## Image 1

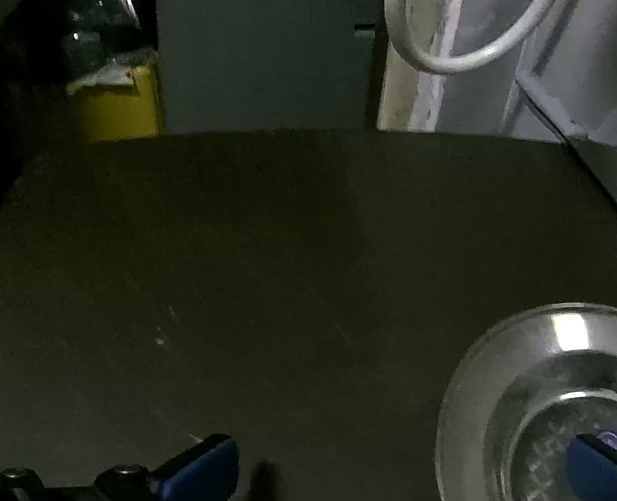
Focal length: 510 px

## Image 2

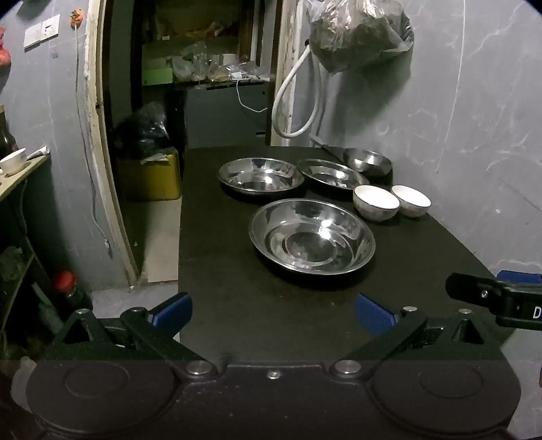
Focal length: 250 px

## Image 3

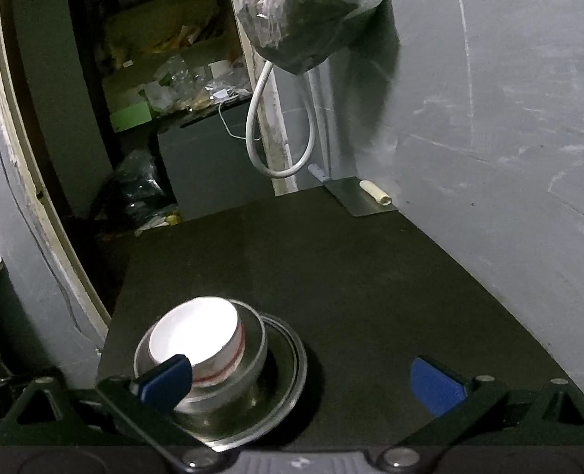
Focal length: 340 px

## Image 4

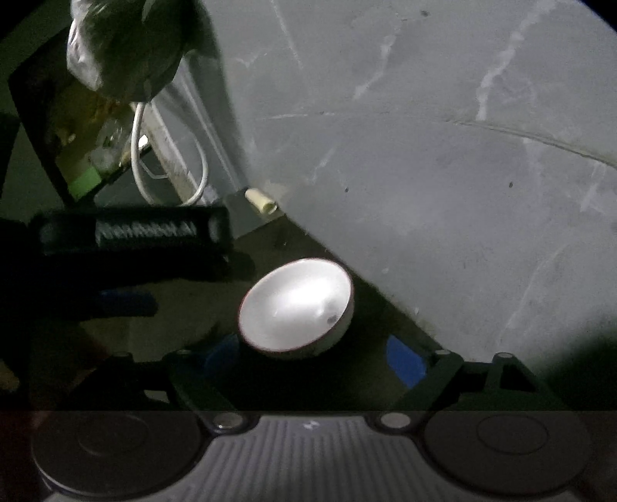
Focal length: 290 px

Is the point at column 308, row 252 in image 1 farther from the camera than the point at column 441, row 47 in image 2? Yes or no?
No.

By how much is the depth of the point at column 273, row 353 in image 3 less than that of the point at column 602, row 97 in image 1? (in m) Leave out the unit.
0.107

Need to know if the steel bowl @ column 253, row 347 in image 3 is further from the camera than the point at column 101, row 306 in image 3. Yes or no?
No.

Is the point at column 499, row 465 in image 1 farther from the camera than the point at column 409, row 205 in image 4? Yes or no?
Yes.

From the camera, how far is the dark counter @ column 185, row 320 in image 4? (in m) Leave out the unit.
0.288

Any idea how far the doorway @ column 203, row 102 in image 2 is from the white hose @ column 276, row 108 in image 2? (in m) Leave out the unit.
0.557

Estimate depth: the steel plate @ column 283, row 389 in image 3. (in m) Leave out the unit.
0.267

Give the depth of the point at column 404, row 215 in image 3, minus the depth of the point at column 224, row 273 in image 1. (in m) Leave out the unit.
0.305

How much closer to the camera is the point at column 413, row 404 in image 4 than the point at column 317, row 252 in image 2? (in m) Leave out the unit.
0.263

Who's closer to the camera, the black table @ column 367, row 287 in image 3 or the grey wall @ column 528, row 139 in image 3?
grey wall

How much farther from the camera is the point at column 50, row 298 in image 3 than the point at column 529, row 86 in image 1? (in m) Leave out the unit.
0.519

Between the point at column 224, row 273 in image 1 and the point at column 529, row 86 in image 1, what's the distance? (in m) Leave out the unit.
0.320

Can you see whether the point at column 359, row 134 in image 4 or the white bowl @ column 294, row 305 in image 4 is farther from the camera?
white bowl @ column 294, row 305 in image 4

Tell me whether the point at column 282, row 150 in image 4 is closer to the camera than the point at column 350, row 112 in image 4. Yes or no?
No.

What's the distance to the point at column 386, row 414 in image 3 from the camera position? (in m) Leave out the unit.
0.251

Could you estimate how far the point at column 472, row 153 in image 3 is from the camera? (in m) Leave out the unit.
0.337

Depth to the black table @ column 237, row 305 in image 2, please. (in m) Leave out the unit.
0.256

